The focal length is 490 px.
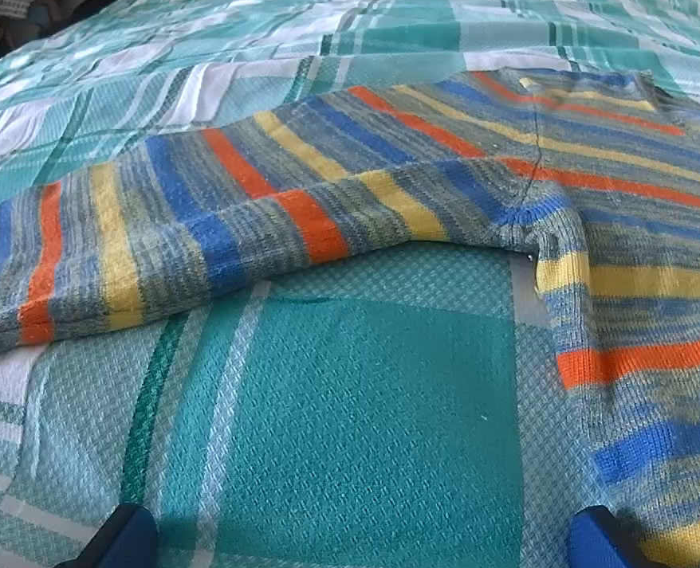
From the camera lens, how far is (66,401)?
4.54 inches

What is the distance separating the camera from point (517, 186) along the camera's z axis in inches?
6.32

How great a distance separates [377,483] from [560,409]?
0.048 m

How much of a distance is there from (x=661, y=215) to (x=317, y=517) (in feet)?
0.509

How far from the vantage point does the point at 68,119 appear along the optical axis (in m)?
0.293

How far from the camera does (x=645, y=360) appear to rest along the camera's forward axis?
0.110m

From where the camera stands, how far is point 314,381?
116mm

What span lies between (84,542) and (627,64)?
1.400 feet

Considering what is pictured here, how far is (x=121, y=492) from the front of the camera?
9.9 cm

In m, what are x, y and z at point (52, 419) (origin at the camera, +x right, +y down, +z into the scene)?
(-0.081, 0.033, 0.112)

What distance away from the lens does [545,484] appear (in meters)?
0.095

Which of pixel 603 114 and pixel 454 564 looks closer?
pixel 454 564

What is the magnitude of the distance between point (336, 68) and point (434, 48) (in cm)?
9.4

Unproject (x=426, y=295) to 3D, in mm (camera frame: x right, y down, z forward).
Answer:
(21, 3, 134)

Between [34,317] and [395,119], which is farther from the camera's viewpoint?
[395,119]

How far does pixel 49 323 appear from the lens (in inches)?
5.04

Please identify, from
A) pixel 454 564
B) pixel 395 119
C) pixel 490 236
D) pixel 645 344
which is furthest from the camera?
pixel 395 119

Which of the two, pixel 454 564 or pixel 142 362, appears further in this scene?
pixel 142 362

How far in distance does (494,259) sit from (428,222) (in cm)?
2.2

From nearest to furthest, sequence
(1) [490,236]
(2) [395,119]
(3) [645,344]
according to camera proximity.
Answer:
(3) [645,344]
(1) [490,236]
(2) [395,119]

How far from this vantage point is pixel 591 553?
0.076 m

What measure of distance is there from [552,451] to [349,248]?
0.257 ft

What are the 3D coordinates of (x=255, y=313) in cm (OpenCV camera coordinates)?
(-2.6, 0.8, 13.2)
